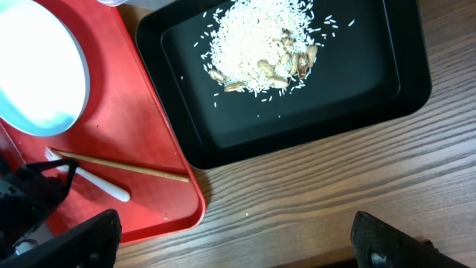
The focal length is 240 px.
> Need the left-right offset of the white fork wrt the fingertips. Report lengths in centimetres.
Left: 20.2 cm
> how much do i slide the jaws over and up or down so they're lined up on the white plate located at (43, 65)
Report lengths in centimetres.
Left: 27.4 cm and up: 1.8 cm
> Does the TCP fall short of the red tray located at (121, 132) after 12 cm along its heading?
Yes
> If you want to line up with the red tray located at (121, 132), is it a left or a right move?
Left
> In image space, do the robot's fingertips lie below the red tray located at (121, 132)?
Yes
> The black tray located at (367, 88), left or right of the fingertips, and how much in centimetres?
Right: 14.8 cm
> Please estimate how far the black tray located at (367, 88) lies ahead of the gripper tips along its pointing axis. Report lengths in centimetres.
19.8 cm
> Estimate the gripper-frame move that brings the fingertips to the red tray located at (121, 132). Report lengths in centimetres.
Left: 16.7 cm, down: 7.3 cm and forward: 24.4 cm
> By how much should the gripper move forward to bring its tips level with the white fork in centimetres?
23.2 cm
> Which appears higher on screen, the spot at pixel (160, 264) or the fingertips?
The fingertips
